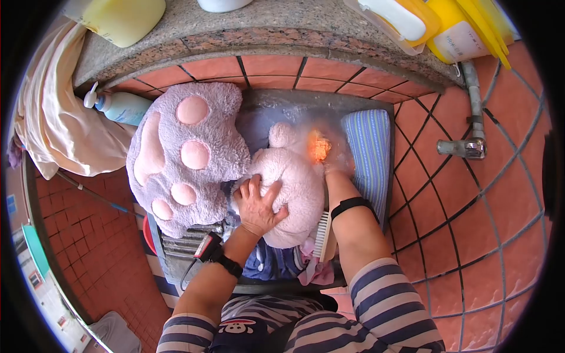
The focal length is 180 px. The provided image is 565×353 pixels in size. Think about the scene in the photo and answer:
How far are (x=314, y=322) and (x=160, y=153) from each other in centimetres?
39.6

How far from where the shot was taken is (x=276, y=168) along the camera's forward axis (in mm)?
380

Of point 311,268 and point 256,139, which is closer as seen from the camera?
point 256,139

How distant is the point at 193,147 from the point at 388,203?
0.519 metres

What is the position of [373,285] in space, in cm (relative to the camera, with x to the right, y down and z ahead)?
(13.0, 15.4, 19.5)

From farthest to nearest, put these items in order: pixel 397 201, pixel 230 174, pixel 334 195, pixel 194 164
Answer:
pixel 397 201
pixel 334 195
pixel 230 174
pixel 194 164

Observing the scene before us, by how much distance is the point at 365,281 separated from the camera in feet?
0.692

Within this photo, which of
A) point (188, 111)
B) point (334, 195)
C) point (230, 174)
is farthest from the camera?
point (334, 195)

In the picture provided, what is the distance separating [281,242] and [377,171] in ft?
0.930

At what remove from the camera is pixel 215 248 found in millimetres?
326

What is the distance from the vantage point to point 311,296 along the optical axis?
0.526 metres

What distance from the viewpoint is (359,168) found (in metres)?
0.408

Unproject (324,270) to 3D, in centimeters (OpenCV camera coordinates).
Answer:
(13.2, 28.8, 48.6)

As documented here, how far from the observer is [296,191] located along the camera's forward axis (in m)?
0.374

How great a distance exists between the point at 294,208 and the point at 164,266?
0.457 metres

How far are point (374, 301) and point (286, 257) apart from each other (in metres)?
0.293

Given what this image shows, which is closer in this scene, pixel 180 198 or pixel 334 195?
pixel 180 198

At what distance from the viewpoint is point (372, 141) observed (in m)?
0.367

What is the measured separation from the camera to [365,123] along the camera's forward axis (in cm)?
36.4

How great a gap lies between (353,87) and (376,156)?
166mm

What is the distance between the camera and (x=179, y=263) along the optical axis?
0.420 meters

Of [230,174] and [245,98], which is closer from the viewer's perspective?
[230,174]

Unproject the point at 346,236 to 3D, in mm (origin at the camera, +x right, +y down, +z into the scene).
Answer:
(120, 111, 303)
